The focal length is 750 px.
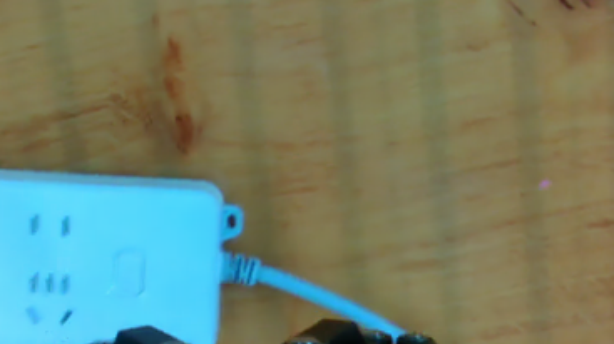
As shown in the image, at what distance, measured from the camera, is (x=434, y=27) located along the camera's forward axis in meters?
0.328

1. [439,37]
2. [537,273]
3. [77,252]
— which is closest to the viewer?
[77,252]

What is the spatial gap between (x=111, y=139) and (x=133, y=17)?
0.054 m

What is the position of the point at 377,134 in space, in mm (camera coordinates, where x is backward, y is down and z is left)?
(-336, -17, -31)

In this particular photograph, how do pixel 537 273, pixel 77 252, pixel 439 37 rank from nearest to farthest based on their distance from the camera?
pixel 77 252
pixel 439 37
pixel 537 273

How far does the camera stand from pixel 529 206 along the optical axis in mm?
348

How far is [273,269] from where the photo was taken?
1.094 ft

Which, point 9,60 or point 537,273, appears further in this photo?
point 537,273

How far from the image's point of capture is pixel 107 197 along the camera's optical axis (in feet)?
1.002

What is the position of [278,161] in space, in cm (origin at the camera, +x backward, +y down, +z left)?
(-33.5, -0.5, 1.3)

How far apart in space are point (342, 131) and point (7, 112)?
0.147 metres

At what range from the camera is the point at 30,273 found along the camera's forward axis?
0.308 m

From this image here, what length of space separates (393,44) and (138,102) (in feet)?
0.375

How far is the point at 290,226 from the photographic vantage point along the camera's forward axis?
342 mm

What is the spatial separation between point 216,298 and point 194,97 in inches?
3.43

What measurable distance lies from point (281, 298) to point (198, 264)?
2.02 inches

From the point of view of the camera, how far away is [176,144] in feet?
1.084

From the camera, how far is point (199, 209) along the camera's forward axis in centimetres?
31.1

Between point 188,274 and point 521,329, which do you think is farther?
point 521,329

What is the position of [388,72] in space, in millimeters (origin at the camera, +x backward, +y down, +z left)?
(-331, -43, -36)

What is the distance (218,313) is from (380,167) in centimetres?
9.5

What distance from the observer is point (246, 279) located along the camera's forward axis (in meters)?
0.330
